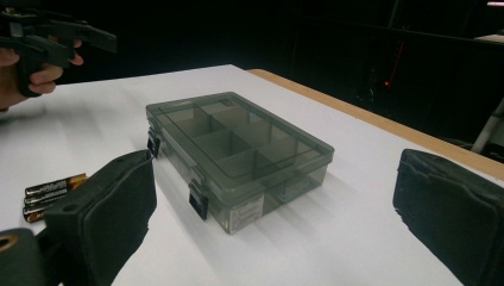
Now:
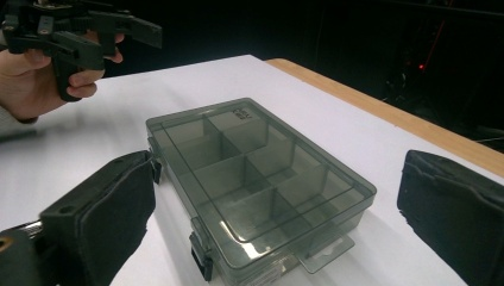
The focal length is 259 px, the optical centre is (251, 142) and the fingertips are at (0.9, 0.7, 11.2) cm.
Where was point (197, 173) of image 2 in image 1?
[194, 139]
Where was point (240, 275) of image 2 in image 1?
[232, 198]
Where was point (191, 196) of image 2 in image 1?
[190, 152]
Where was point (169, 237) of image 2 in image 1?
[169, 194]
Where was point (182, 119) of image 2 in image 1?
[177, 105]
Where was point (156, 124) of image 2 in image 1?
[156, 109]
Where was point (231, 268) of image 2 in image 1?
[225, 192]
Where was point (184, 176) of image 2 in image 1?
[183, 141]
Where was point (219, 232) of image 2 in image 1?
[215, 172]
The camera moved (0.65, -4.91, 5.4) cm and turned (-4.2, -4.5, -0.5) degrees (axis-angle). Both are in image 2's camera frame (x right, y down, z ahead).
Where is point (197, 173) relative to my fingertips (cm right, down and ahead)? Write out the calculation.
In image 1: (194, 139)
Lens distortion: small
Corrected for the turn = (194, 139) rotated by (4.2, 4.5, 0.5) degrees = (215, 120)
Disparity in y = 120 - 173 = -53 px
Pixels from centre = 120 - 142 = -22 px
Depth = (focal length · move down - pixels from centre · move ahead) / disparity = (259 · (-4.91) - (-22) · 5.4) / (-53) = (-1271.69 - (-118.8)) / (-53) = -1152.89 / (-53) = 21.8 cm
Right of the camera = (x - centre x) · depth / focal length = (197 - 251) · 21.8 / 259 = -4.5 cm
Down from the camera = (y - centre y) · depth / focal length = (173 - 142) · 21.8 / 259 = 2.6 cm
Offset = (right, down, depth) - fingertips = (-4.5, 2.6, 21.8) - (0.9, 0.7, 11.2) = (-5.4, 1.9, 10.6) cm
Between the fingers? no
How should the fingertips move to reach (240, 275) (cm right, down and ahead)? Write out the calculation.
In image 1: (232, 198)
Lens distortion: small
Corrected for the turn = (232, 198) rotated by (4.2, 4.5, 0.5) degrees = (252, 178)
Disparity in y = 178 - 275 = -97 px
Pixels from centre = 178 - 142 = 36 px
Depth = (focal length · move down - pixels from centre · move ahead) / disparity = (259 · (-4.91) - 36 · 5.4) / (-97) = (-1271.69 - 194.4) / (-97) = -1466.09 / (-97) = 15.1 cm
Right of the camera = (x - centre x) · depth / focal length = (240 - 251) · 15.1 / 259 = -0.6 cm
Down from the camera = (y - centre y) · depth / focal length = (275 - 142) · 15.1 / 259 = 7.8 cm
Offset = (right, down, depth) - fingertips = (-0.6, 7.8, 15.1) - (0.9, 0.7, 11.2) = (-1.5, 7.1, 3.9) cm
Between the fingers? no
